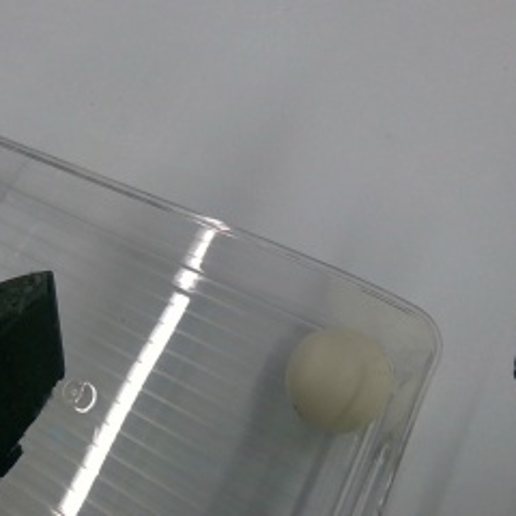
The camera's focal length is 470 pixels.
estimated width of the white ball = 45 mm
